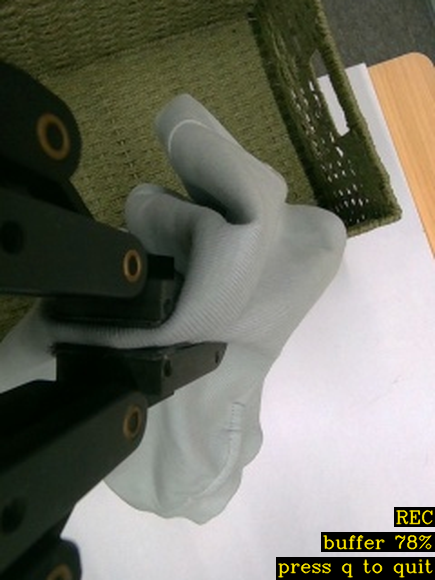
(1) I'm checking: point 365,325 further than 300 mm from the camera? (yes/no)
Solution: yes
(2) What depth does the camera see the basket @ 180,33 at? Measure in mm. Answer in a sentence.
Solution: It's about 397 mm away.
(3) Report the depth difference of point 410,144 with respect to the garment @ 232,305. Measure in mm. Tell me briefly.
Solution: by 357 mm
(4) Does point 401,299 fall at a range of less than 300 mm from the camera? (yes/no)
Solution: no
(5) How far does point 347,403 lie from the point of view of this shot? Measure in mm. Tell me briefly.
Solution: Looks like 444 mm.
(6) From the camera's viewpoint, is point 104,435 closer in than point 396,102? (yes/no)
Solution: yes
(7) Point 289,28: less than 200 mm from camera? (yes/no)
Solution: no
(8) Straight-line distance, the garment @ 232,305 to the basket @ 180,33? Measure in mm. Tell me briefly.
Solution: roughly 410 mm
